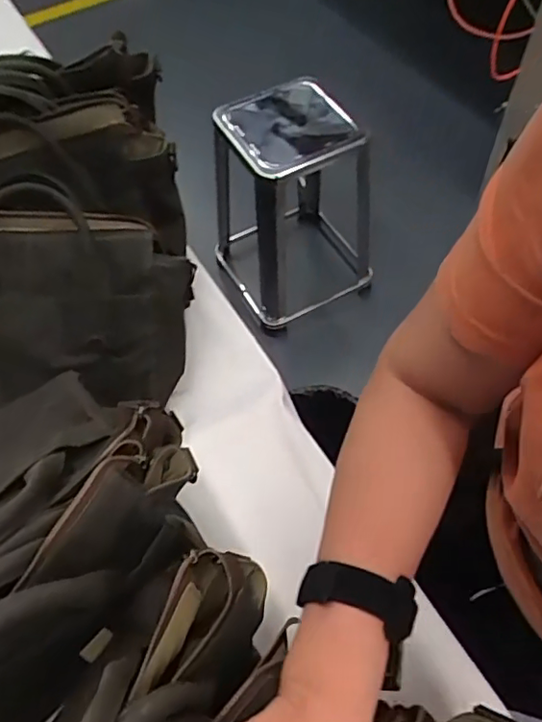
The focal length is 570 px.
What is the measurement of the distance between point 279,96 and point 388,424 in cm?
115.7

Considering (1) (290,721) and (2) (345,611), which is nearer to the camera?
(1) (290,721)

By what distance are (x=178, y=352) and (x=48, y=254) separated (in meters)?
0.159

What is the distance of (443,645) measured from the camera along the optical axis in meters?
0.484

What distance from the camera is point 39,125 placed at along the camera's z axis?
1.804 ft

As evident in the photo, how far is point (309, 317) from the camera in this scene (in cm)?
160.9

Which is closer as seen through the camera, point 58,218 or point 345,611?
point 345,611

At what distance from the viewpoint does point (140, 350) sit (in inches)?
22.81

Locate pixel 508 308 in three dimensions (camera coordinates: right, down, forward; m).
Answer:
(0.115, -0.025, 0.275)

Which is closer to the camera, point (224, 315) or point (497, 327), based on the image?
point (497, 327)

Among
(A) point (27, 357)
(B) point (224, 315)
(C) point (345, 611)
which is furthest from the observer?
(B) point (224, 315)

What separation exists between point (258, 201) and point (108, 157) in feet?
2.715

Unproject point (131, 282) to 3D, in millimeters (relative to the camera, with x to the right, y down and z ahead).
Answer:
(-139, -78, 565)

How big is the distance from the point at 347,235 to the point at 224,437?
43.64 inches

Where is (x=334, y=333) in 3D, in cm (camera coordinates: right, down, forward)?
(18.4, -7.9, 164.2)

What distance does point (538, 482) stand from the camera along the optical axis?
27.6cm

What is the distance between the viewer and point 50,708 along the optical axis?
0.447 meters

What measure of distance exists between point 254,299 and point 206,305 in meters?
0.992

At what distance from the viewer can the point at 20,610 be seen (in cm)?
30.4

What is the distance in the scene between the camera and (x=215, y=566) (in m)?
0.389

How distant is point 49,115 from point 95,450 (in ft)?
1.094

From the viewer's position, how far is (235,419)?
1.970 ft

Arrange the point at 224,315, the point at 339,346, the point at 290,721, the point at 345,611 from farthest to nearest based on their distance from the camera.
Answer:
the point at 339,346 > the point at 224,315 > the point at 345,611 > the point at 290,721
